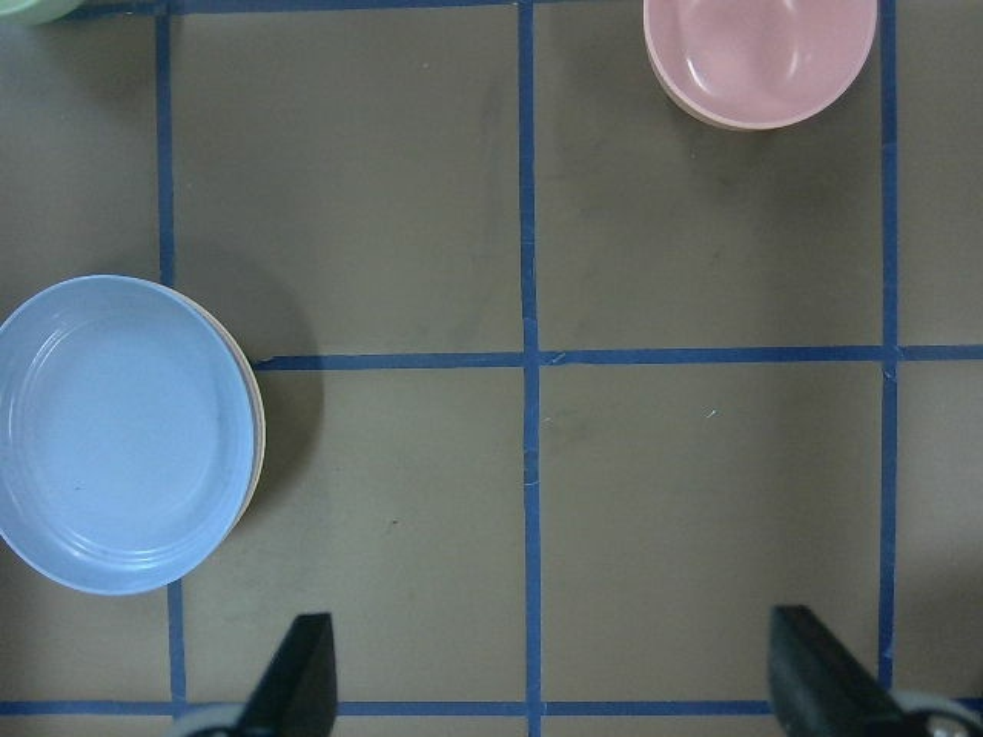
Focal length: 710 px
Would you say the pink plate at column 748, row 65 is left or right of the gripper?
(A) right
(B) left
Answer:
A
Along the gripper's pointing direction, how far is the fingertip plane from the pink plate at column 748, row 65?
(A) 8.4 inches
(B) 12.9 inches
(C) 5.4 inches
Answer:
B
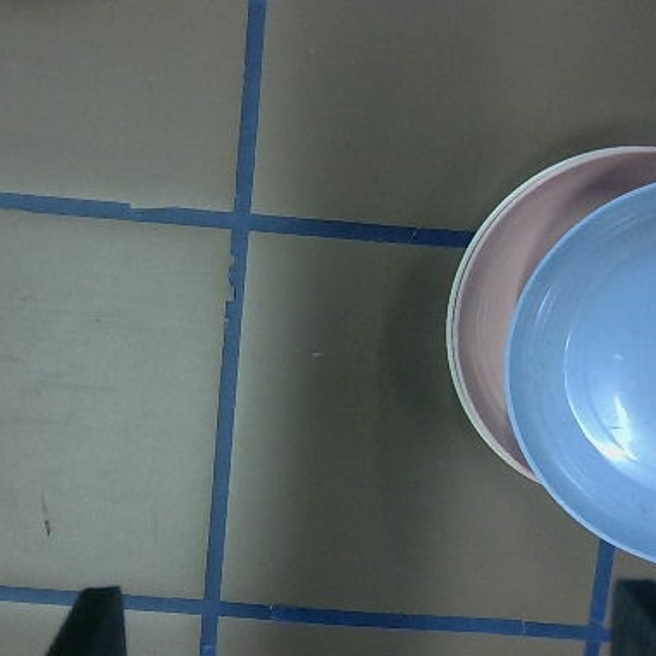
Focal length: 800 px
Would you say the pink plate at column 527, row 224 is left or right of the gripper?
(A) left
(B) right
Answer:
B
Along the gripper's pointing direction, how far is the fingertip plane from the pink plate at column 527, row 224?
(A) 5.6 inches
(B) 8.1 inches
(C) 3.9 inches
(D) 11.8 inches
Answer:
D
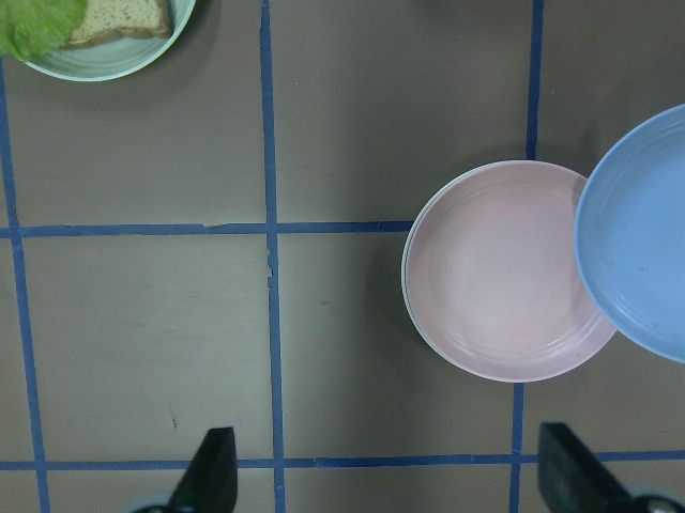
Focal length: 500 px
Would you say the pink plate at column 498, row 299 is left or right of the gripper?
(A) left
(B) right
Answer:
B
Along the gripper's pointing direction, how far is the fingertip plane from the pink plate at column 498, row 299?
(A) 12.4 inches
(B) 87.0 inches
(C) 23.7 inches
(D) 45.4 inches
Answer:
A
